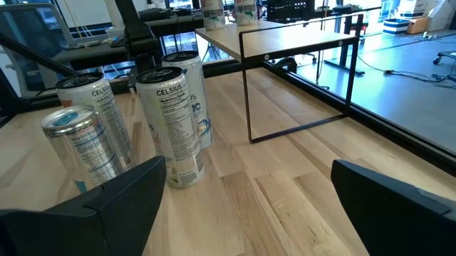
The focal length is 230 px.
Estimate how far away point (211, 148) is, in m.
0.398
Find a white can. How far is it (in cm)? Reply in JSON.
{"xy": [211, 18], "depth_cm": 60.2}
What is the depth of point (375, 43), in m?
4.142
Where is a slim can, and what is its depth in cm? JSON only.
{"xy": [184, 60], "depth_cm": 31.9}
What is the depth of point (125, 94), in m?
0.679
